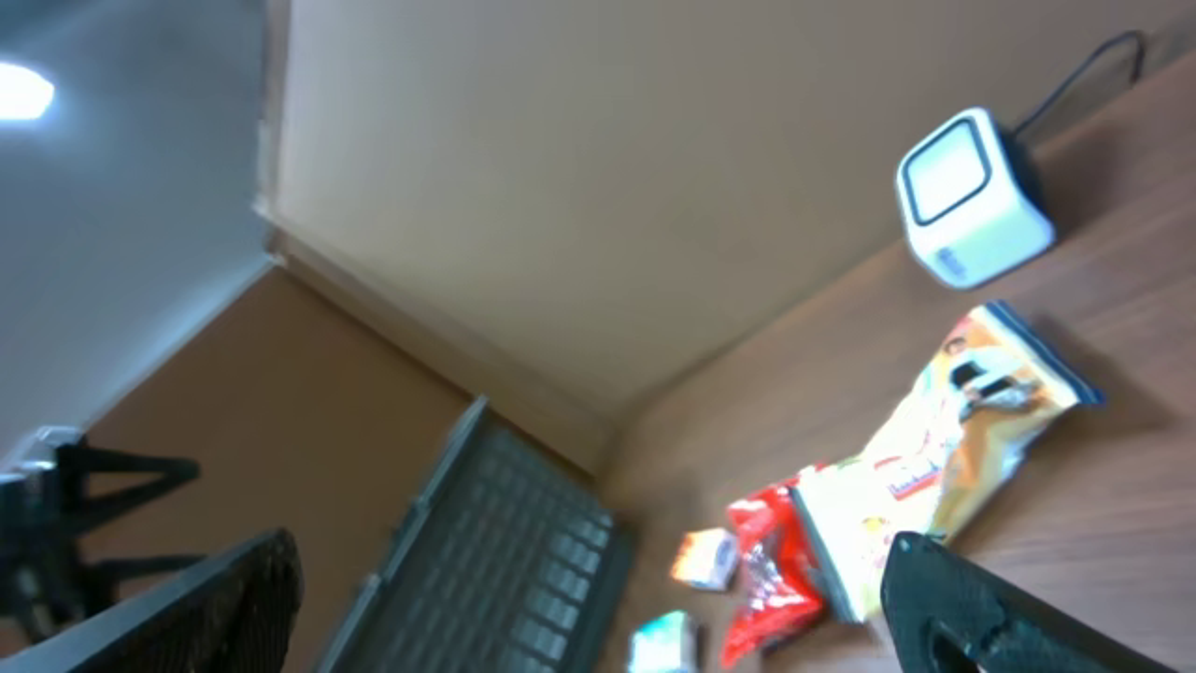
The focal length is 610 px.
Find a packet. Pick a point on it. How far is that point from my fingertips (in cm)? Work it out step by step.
Where the fingertips would meet: at (590, 557), depth ≈ 9.5 cm
Packet: at (998, 386), depth ≈ 36.3 cm
Ahead = object depth − fingertip depth = 36.3 − 9.5 = 26.8 cm
Right of the fingertips ≈ 24.5 cm
Down from the fingertips ≈ -0.4 cm
Distance = √(ahead² + right² + down²) = √(26.8² + 24.5² + (-0.4)²) = 36.3 cm
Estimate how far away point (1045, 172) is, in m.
0.515
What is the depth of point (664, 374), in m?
1.035
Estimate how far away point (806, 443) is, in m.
0.604
